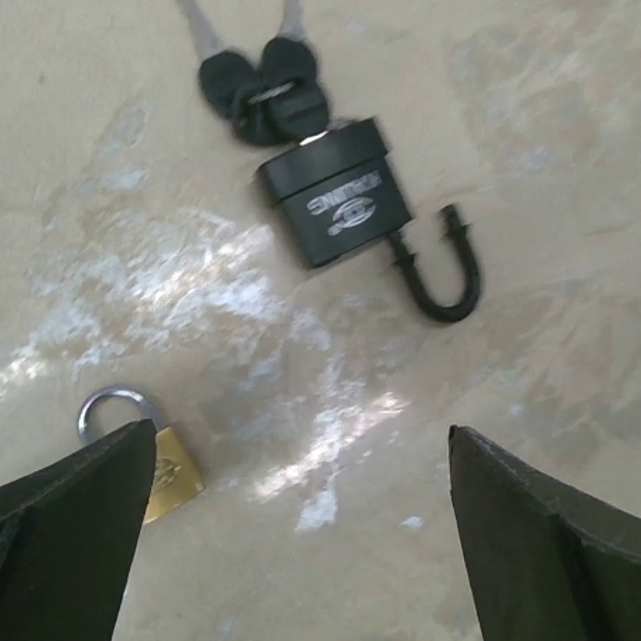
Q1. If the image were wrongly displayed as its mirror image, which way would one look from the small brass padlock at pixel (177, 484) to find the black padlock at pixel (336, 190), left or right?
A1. left

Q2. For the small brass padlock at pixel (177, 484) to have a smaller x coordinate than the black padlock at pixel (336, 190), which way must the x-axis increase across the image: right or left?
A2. right

